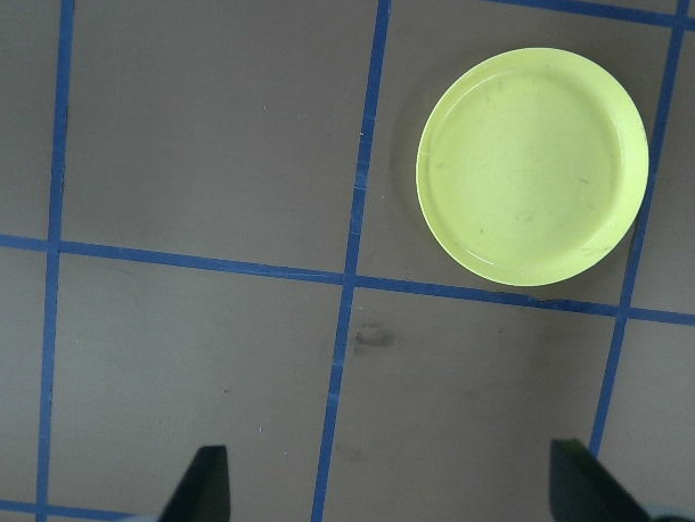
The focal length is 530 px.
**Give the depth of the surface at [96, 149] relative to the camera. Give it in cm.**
Approximately 42.5 centimeters.

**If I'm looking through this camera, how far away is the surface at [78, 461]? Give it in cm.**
The surface at [78, 461] sits about 46.8 centimeters away.

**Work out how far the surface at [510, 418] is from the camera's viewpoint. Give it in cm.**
That's 47.3 centimeters.

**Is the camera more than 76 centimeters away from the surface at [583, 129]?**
Nope.

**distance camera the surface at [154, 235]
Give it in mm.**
Close to 437 millimeters.

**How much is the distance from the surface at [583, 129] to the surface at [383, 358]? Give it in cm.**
25.3 centimeters or so.

